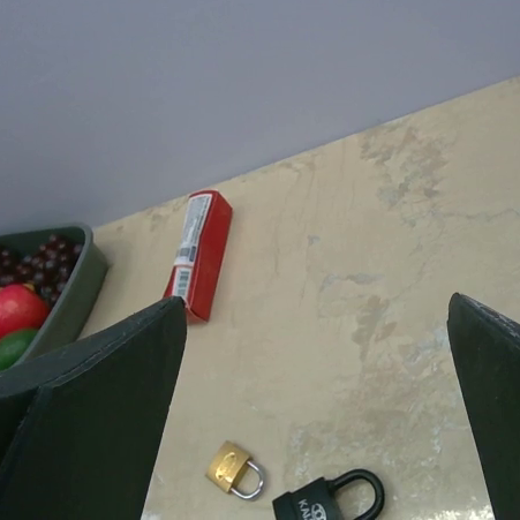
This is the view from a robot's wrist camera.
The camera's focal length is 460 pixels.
**Is the gripper horizontally offset to the right of the brass padlock @ <232, 461>? Format: JSON**
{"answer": true}

**If the gripper's fingertips can go 0.2 metres, is the black padlock @ <308, 503> too far away to reach in a straight line? Format: JSON**
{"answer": true}

**Does moving the gripper forward 0.05 metres result in the fingertips passing the brass padlock @ <232, 461>? Format: JSON**
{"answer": true}

